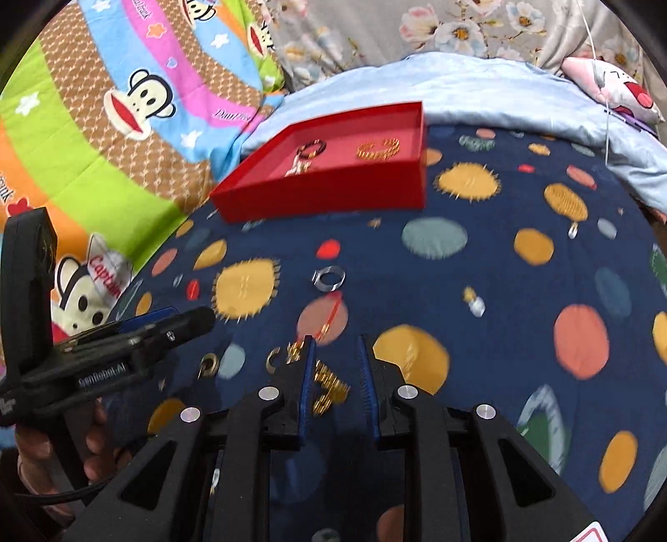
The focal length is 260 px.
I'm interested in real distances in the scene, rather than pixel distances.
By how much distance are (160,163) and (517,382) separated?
0.60m

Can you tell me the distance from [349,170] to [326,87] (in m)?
0.85

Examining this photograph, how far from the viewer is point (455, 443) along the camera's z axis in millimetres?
62

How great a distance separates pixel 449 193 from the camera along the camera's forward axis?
0.22 metres

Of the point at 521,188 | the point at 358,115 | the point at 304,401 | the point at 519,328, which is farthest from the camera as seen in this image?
the point at 358,115

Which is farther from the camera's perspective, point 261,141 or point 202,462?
point 261,141

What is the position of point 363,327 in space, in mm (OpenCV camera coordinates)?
(18, 28, 157)

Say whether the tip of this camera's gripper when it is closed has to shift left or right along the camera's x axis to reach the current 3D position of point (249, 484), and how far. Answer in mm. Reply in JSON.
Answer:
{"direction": "left", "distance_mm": 21}

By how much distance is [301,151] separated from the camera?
0.40 m

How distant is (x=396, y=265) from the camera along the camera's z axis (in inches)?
7.06

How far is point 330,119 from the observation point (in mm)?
376

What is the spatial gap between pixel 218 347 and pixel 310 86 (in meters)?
1.00

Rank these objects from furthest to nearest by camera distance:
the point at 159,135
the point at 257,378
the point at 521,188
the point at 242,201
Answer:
the point at 159,135 > the point at 242,201 > the point at 521,188 > the point at 257,378

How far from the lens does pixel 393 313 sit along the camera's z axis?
0.16 metres

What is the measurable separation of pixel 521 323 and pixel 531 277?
0.04 meters

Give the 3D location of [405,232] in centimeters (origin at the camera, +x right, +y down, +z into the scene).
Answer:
(5.6, -3.8, 19.7)

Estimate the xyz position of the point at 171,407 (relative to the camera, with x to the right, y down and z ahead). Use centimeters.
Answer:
(-12.6, 9.7, 15.3)

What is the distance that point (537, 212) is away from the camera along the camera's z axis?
17.0 centimetres

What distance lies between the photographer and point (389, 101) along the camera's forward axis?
401mm

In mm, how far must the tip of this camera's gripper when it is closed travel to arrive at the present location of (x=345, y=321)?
36

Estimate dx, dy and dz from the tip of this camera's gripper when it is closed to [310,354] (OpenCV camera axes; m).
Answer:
(-0.011, -0.005, -0.023)

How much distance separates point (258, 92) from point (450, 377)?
2.774 ft

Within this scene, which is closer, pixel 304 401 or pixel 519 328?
pixel 304 401

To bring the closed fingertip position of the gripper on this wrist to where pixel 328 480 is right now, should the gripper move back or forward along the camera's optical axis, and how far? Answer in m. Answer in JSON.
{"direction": "back", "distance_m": 0.028}

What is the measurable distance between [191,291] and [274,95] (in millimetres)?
802

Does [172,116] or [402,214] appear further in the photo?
[172,116]

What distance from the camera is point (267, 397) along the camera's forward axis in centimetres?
7.6
